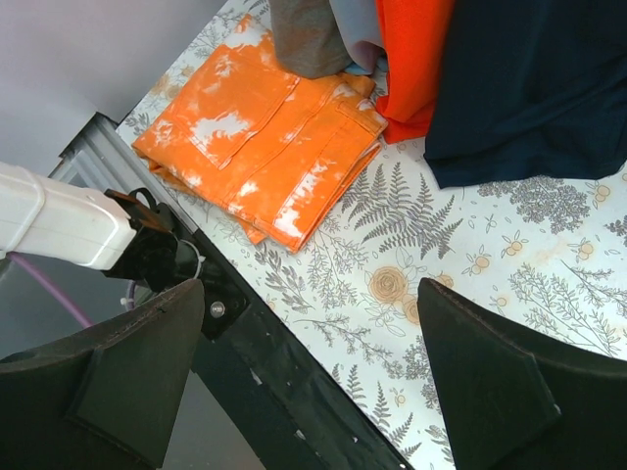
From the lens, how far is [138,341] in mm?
93

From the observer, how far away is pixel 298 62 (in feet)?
1.44

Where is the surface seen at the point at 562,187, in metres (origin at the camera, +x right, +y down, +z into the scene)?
(0.250, -0.052, 0.382)

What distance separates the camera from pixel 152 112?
0.57m

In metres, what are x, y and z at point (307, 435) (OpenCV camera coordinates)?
(-0.007, 0.209, 0.409)

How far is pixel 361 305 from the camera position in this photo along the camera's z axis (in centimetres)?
41.9

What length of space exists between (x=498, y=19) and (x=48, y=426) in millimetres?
292

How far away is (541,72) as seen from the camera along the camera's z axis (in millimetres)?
309

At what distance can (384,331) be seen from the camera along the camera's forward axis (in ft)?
1.33

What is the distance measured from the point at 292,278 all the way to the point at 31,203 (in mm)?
261

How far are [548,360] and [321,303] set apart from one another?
1.205 feet

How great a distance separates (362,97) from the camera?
0.43 meters

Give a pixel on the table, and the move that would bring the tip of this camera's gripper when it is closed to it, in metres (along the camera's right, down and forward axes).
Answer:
(312, 294), offset (-0.001, 0.043, 0.290)

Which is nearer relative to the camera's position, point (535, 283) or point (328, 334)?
point (535, 283)

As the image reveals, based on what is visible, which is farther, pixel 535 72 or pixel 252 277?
pixel 252 277

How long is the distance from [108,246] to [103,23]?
1.179ft

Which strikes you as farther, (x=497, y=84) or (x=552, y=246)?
(x=552, y=246)

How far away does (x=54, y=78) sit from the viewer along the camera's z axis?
20.57 inches
